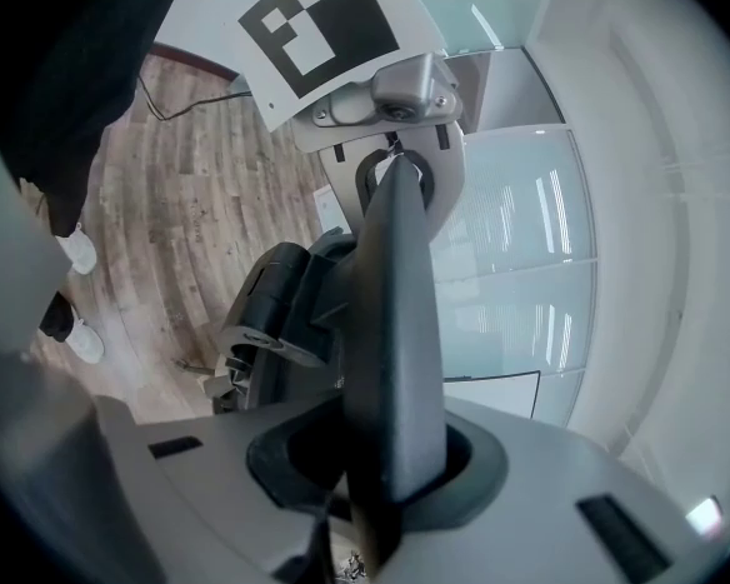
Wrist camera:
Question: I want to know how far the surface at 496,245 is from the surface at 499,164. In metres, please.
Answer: 0.617 m.

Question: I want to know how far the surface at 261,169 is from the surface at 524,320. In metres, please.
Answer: 2.353 m.

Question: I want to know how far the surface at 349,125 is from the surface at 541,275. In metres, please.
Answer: 1.714 m.

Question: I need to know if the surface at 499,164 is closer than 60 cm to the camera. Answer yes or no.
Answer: No.

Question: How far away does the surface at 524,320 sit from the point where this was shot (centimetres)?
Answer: 124.0 cm.

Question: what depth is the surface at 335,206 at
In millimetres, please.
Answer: 1605 mm.

